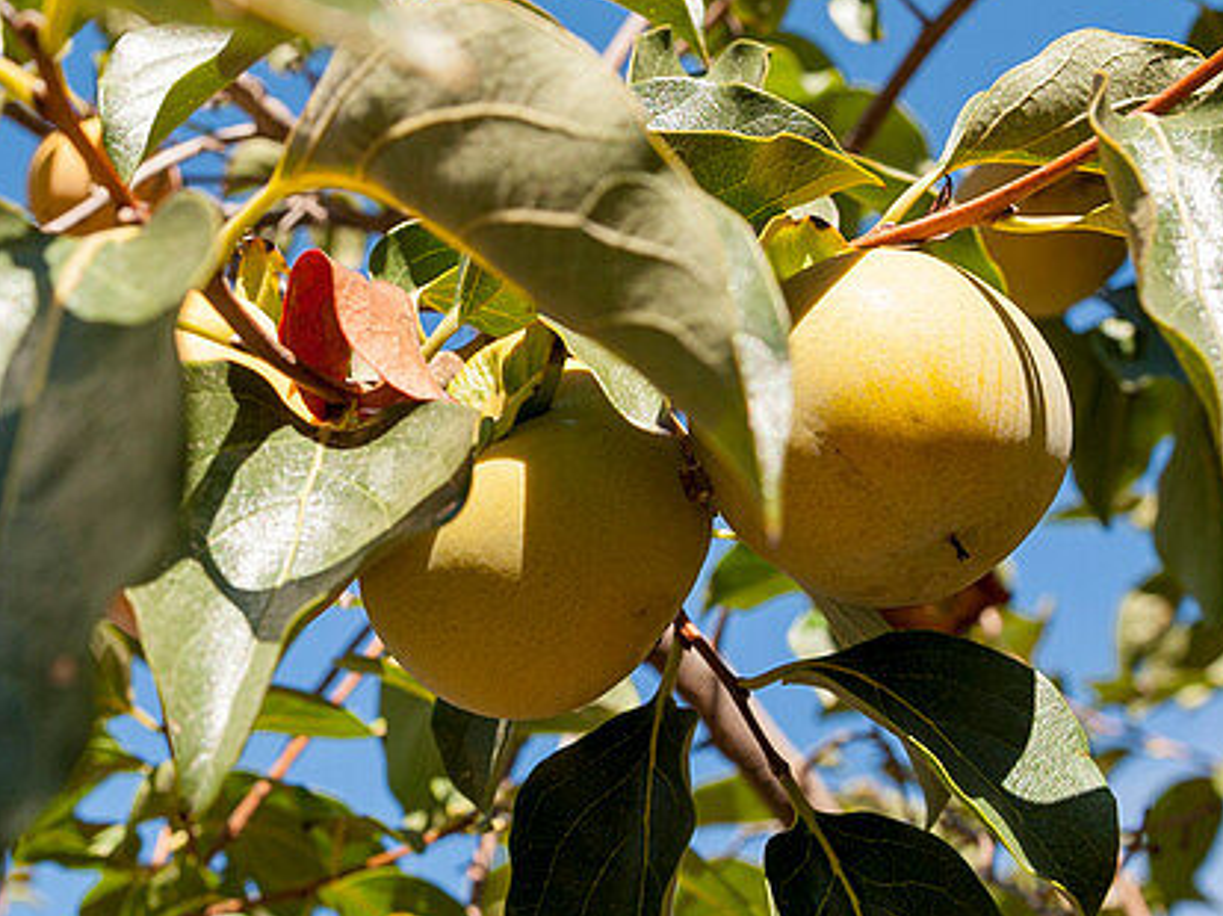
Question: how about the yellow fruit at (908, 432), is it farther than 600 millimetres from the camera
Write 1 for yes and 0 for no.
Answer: 0

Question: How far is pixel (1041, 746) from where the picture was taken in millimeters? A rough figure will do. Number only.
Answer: 446

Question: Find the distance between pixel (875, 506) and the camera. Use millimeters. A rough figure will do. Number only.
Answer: 419

